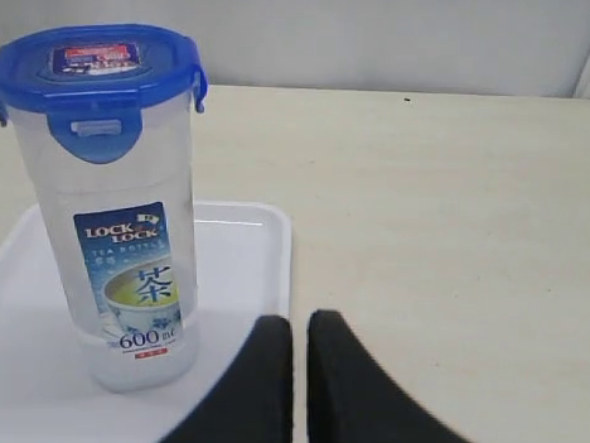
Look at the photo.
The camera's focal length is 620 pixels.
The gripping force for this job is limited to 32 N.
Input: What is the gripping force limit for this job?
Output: 32 N
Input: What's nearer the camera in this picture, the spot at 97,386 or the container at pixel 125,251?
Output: container at pixel 125,251
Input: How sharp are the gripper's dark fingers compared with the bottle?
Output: The dark fingers look blurry, while the bottle is clearer.
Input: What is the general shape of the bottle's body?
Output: Roughly cylindrical, tapering towards the base
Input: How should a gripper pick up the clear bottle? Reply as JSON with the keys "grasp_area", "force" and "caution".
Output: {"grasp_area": "sides of the body, below the lid", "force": "gentle but firm", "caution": "keep it upright and avoid catching the lid's clips"}
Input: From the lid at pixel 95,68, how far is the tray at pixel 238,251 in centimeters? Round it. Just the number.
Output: 21
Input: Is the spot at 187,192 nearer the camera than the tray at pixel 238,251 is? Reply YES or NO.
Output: YES.
